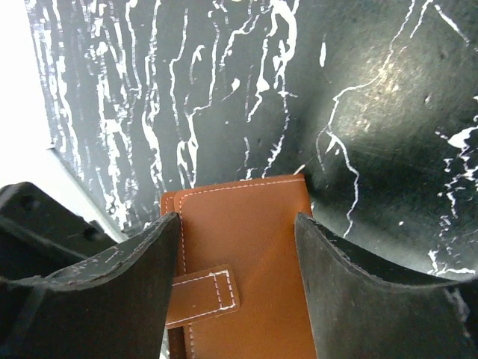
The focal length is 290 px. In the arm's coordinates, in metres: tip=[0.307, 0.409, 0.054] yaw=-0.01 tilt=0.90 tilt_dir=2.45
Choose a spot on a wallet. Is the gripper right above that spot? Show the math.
Wallet: pixel (237, 304)
Spot straight below the gripper: (238, 220)
Error right in the image ≈ 0.018 m
Error up in the image ≈ -0.030 m
Image right, in the arm's axes = (cos(yaw), sin(yaw)) = (cos(-0.01), sin(-0.01)) = (1.000, -0.010)
Image up, in the arm's axes = (-sin(yaw), cos(yaw)) = (0.010, 1.000)
Move = error right × image right + error up × image up = 0.018 × (1.000, -0.010) + (-0.030) × (0.010, 1.000) = (0.018, -0.030) m
New position = tip + move = (0.307, 0.409) + (0.018, -0.030) = (0.325, 0.379) m
Distance to move = √(0.018² + (-0.030)²) = 0.035 m
Lined up (within 0.02 m)? 0.035 ≥ 0.02, so no
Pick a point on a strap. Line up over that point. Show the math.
Strap: pixel (203, 295)
Spot straight below the gripper: (238, 220)
Error right in the image ≈ 0.006 m (measured parallel to the ground, though from here the point appears left of the landing spot)
Error up in the image ≈ -0.025 m
Image right, in the arm's axes = (cos(yaw), sin(yaw)) = (cos(-0.01), sin(-0.01)) = (1.000, -0.010)
Image up, in the arm's axes = (-sin(yaw), cos(yaw)) = (0.010, 1.000)
Move = error right × image right + error up × image up = 0.006 × (1.000, -0.010) + (-0.025) × (0.010, 1.000) = (0.006, -0.025) m
New position = tip + move = (0.307, 0.409) + (0.006, -0.025) = (0.313, 0.384) m
Distance to move = √(0.006² + (-0.025)²) = 0.026 m
Lined up already (within 0.02 m)? 0.026 ≥ 0.02, so no
